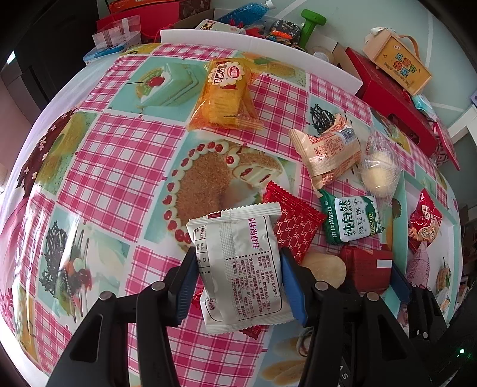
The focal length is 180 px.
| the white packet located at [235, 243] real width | 48 mm |
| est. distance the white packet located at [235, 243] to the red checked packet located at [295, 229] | 60 mm |
